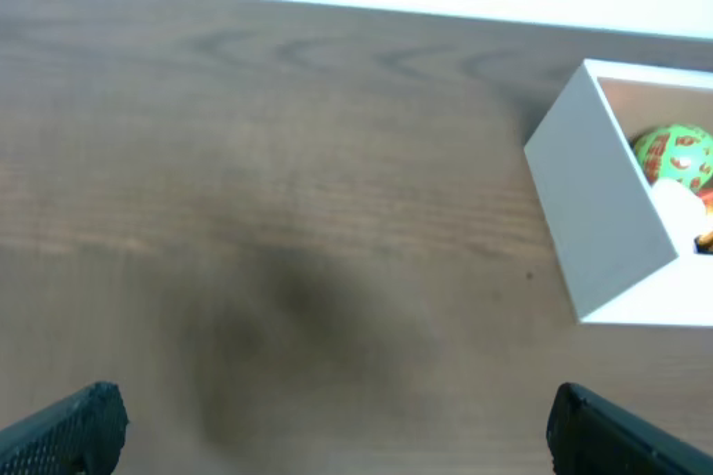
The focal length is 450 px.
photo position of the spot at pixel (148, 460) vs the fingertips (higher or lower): lower
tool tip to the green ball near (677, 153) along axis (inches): 12
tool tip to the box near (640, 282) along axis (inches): 7
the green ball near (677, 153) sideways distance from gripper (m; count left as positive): -0.30
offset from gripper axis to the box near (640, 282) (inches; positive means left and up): [-8, -3]
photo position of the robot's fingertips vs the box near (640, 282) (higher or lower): lower
